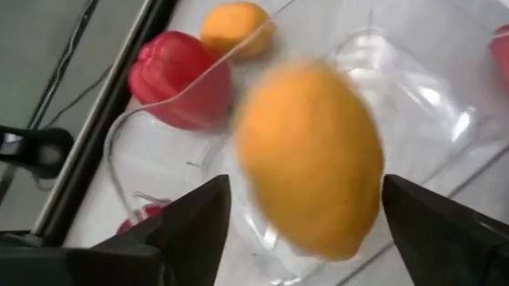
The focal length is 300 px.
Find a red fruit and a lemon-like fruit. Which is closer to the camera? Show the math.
Red fruit: at (174, 59), depth ~ 23.9 cm
Lemon-like fruit: at (235, 18), depth ~ 27.6 cm
Depths: 23.9 < 27.6
Closer: red fruit
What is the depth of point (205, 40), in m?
0.29
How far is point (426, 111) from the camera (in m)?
0.26
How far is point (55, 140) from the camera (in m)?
1.41
